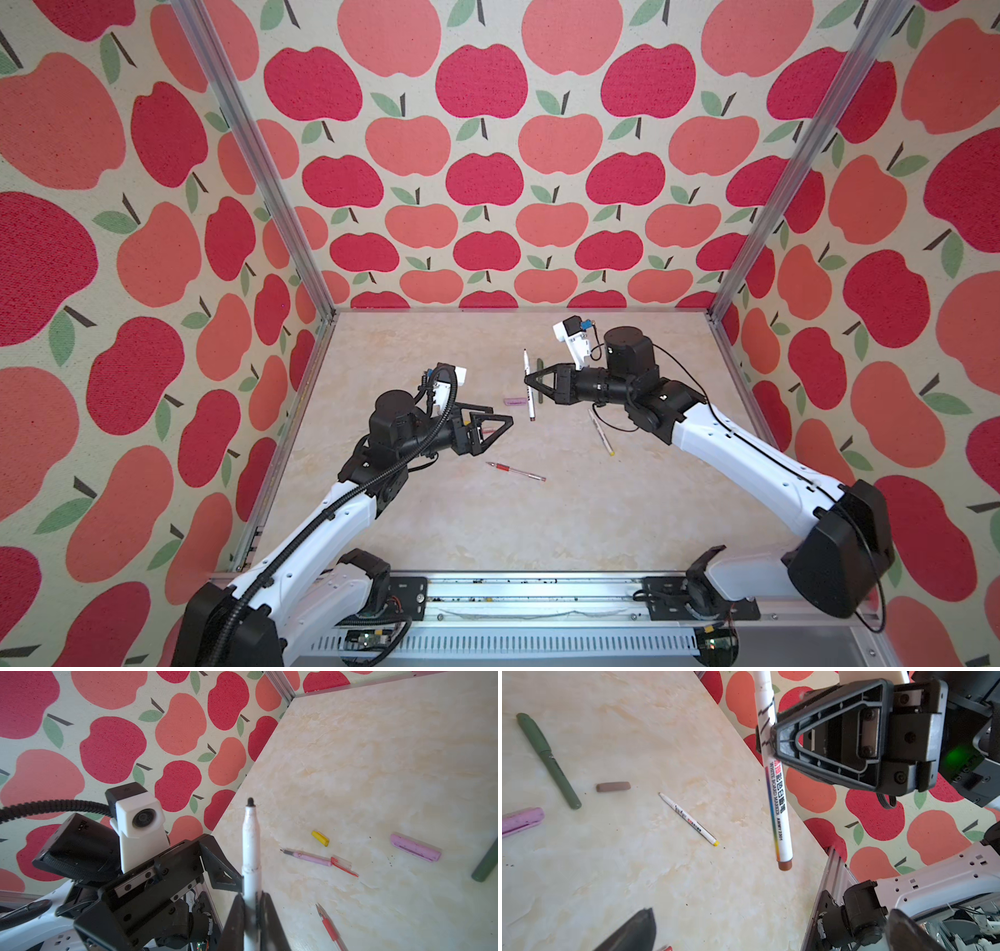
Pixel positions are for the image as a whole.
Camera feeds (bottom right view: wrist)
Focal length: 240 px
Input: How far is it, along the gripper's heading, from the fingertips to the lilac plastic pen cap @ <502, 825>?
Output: 13.5 centimeters
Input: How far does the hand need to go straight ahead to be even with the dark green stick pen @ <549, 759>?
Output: 22.6 centimeters
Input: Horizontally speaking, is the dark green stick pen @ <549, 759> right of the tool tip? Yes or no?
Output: No
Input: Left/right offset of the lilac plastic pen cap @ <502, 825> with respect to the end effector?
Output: Left: 26.1 centimeters
